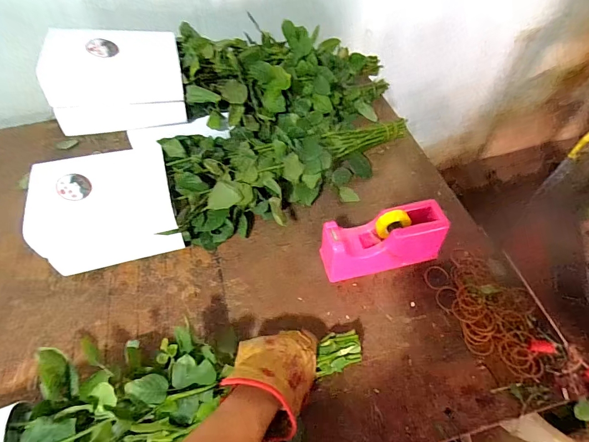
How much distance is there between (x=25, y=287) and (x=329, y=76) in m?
0.700

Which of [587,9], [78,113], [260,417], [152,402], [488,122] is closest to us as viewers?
[260,417]

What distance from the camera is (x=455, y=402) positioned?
48.3cm

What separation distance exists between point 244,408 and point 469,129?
154.2cm

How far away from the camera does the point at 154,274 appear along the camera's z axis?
2.038ft

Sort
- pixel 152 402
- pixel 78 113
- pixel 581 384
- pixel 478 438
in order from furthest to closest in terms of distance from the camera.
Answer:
pixel 478 438, pixel 78 113, pixel 581 384, pixel 152 402

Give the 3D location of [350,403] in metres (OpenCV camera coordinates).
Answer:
(0.078, 0.256, 0.485)

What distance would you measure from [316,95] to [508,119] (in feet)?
3.963

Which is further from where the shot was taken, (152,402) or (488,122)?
(488,122)

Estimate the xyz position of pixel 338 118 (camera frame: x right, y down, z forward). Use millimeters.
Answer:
(107, -249, 840)

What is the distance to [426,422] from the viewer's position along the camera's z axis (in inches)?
18.55

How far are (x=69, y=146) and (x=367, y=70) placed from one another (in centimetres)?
74.9

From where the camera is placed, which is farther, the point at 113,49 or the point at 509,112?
the point at 509,112

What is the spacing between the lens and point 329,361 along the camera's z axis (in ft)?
1.571

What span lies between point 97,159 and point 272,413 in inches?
20.23

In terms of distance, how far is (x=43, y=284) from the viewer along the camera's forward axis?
2.025ft

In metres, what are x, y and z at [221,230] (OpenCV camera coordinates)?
(-0.138, 0.017, 0.647)

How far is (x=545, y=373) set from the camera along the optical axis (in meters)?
0.500

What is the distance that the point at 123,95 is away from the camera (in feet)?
1.982

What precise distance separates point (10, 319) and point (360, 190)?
2.194ft

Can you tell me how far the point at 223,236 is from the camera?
654 mm

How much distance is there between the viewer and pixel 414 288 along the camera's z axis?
582 millimetres

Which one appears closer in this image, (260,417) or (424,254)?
(260,417)
